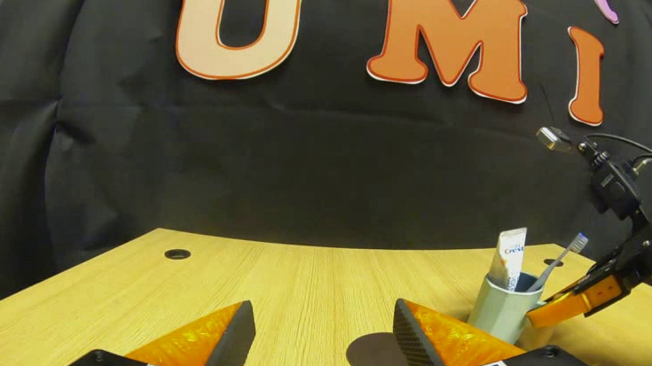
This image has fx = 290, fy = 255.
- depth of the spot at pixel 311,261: 22.3 in
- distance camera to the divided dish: divided dish not found
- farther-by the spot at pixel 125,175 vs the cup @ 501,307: 11.4 in
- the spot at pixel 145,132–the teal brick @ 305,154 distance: teal brick not visible
